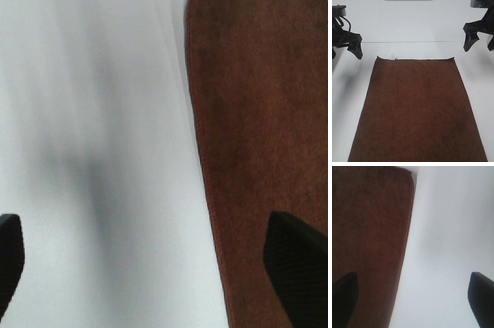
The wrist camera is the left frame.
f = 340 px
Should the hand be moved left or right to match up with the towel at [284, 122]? right
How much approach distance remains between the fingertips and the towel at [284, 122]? 0.125 m
